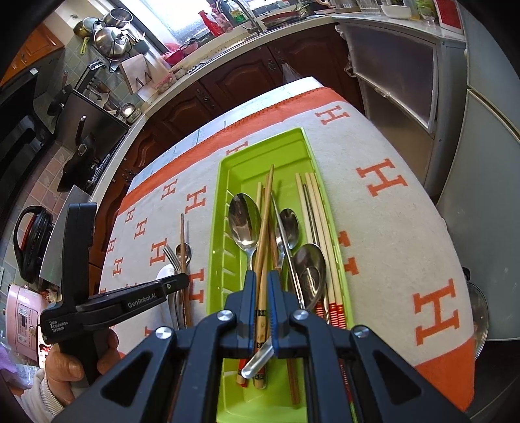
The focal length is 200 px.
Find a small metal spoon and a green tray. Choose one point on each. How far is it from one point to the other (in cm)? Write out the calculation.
Small metal spoon: pixel (242, 215), depth ≈ 20.6 cm
Green tray: pixel (288, 150), depth ≈ 24.1 cm
Gap across the image ≈ 10.0 cm
Depth gap = 24.1 − 20.6 = 3.5 cm
Distance = √(gap across the image² + depth gap²) = √(10.0² + 3.5²) = 10.6 cm
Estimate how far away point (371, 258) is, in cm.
15.7
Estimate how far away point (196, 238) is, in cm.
27.7
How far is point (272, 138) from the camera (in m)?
0.230
